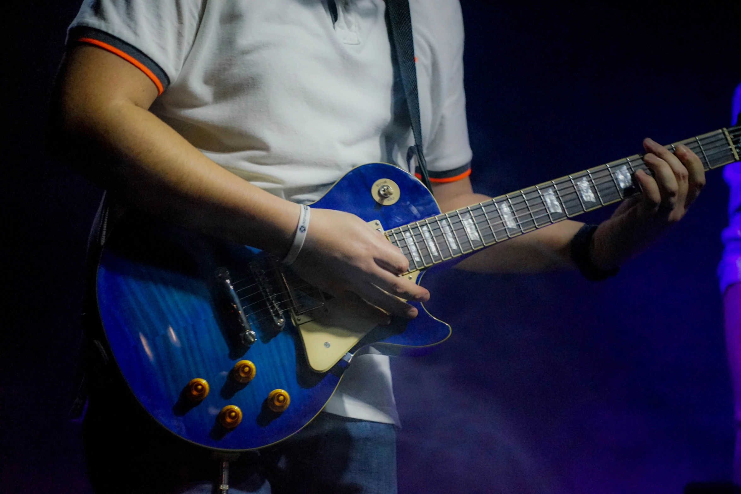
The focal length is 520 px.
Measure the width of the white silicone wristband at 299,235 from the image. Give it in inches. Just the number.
0.5
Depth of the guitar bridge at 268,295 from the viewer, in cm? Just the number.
64.4
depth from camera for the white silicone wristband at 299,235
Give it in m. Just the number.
0.615
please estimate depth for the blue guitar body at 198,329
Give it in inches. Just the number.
23.9
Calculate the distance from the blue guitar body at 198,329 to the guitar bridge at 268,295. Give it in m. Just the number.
0.091
